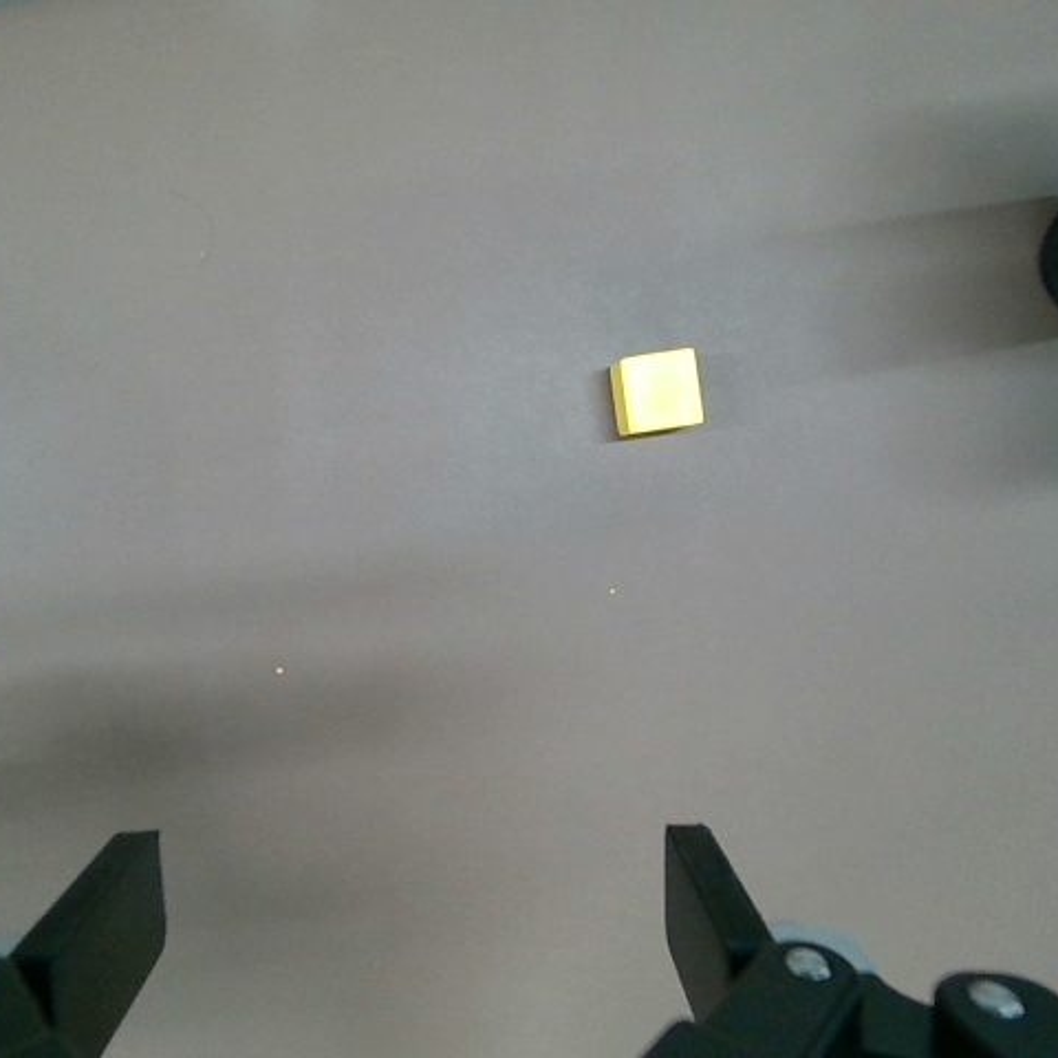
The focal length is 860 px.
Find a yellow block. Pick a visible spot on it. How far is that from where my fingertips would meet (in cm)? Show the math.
Where the fingertips would meet: pixel (414, 843), depth ≈ 16.4 cm
Yellow block: pixel (657, 391), depth ≈ 55.3 cm
Ahead = object depth - fingertip depth = 55.3 - 16.4 = 38.9 cm
Right of the fingertips ≈ 13.2 cm
Down from the fingertips ≈ -15.1 cm
Straight-line distance = √(ahead² + right² + down²) = √(38.9² + 13.2² + (-15.1)²) = 43.8 cm
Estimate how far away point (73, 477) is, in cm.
60.4
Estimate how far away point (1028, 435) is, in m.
0.595
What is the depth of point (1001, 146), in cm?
57.9
